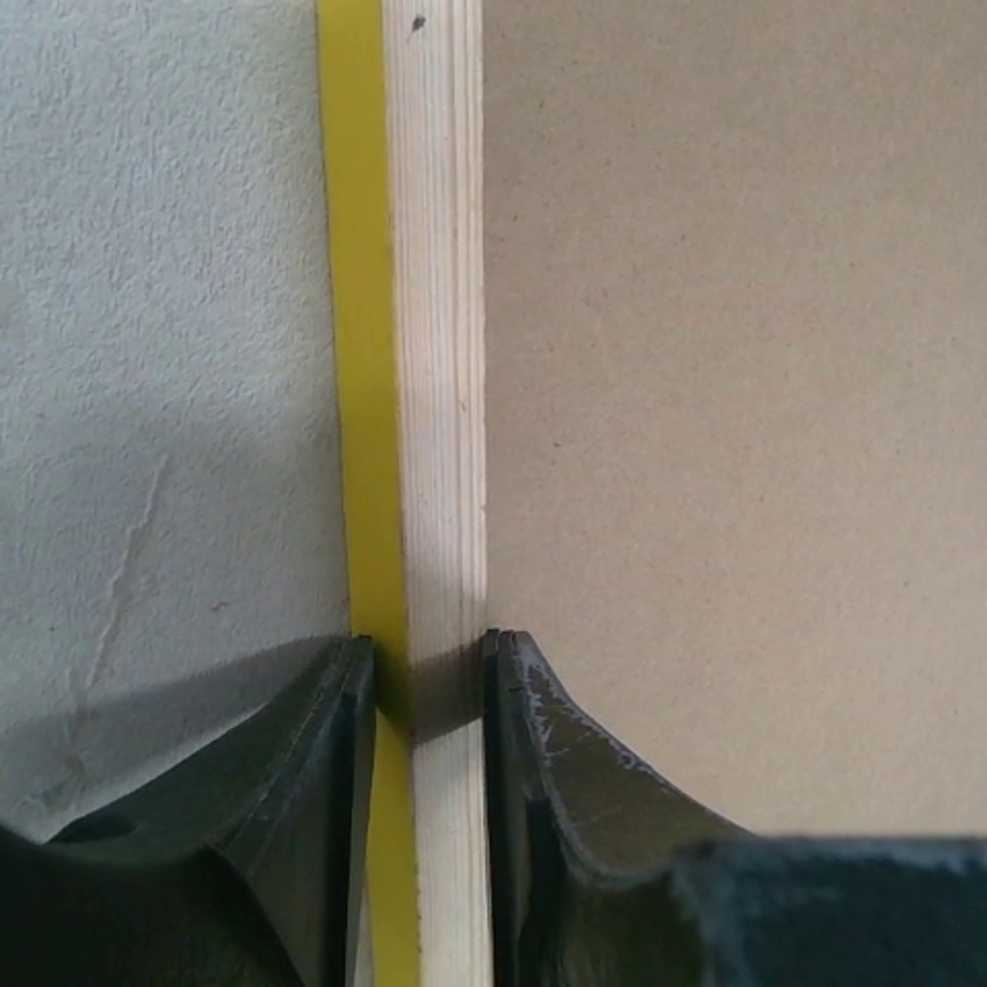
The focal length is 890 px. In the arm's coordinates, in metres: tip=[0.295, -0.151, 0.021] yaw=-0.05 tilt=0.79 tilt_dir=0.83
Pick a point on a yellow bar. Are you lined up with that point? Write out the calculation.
Yellow bar: at (367, 576)
Where the gripper would land if lowered straight down: (430, 649)
Offset right in the image ≈ -0.008 m
Offset up in the image ≈ 0.013 m
Image right, in the arm's axes = (cos(yaw), sin(yaw)) = (cos(-0.05), sin(-0.05)) = (0.999, -0.050)
Image up, in the arm's axes = (-sin(yaw), cos(yaw)) = (0.050, 0.999)
Move = offset right × image right + offset up × image up = -0.008 × (0.999, -0.050) + 0.013 × (0.050, 0.999) = (-0.007, 0.013) m
Goal = tip + move = (0.295, -0.151) + (-0.007, 0.013) = (0.288, -0.138) m
Distance to move = √((-0.007)² + 0.013²) = 0.015 m
Lined up (within 0.02 m)? 0.015 < 0.02, so yes
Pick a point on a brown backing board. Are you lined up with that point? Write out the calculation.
Brown backing board: at (862, 221)
Where the gripper would land if lowered straight down: (430, 649)
Offset right in the image ≈ 0.109 m
Offset up in the image ≈ 0.074 m
Image right, in the arm's axes = (cos(yaw), sin(yaw)) = (cos(-0.05), sin(-0.05)) = (0.999, -0.050)
Image up, in the arm's axes = (-sin(yaw), cos(yaw)) = (0.050, 0.999)
Move = offset right × image right + offset up × image up = 0.109 × (0.999, -0.050) + 0.074 × (0.050, 0.999) = (0.113, 0.068) m
Goal = tip + move = (0.295, -0.151) + (0.113, 0.068) = (0.408, -0.083) m
Distance to move = √(0.113² + 0.068²) = 0.132 m
Lined up (within 0.02 m)? 0.132 ≥ 0.02, so no
